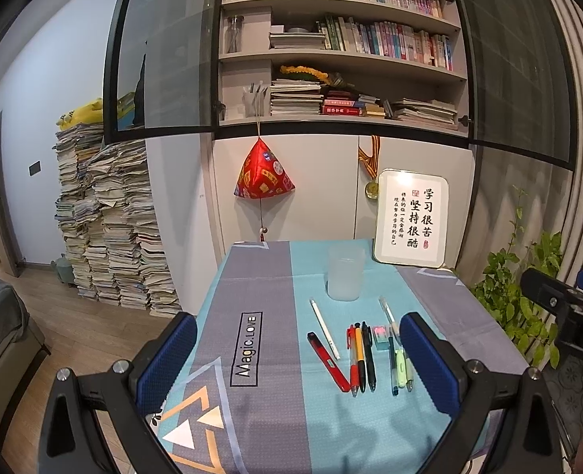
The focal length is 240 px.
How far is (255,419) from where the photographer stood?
0.769 ft

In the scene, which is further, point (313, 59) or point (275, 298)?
point (313, 59)

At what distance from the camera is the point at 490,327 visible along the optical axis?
325 mm

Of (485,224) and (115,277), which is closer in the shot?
(485,224)

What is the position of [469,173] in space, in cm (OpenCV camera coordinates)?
(73.8, -27.4, 79.4)

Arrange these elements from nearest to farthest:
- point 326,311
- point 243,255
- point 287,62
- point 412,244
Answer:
point 326,311
point 412,244
point 243,255
point 287,62

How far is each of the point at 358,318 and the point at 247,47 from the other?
96.9 cm

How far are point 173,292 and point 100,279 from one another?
1.856 feet

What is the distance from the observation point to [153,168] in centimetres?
76.1

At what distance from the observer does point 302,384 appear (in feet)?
0.934

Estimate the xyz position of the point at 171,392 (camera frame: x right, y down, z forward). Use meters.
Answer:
(-0.171, 0.214, 0.258)

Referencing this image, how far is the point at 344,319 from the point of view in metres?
0.405

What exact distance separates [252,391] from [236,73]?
3.194 ft

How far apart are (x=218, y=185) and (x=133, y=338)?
87.4 centimetres

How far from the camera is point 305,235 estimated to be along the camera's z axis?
925 mm

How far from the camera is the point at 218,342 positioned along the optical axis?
0.358m

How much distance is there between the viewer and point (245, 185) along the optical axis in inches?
28.65

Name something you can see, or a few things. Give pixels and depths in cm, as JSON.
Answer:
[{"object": "tablecloth", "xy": [260, 422], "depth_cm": 23.0}]
